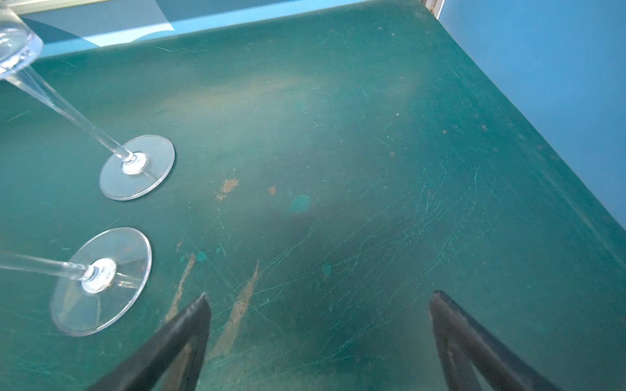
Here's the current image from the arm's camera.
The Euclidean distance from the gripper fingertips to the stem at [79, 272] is 7 in.
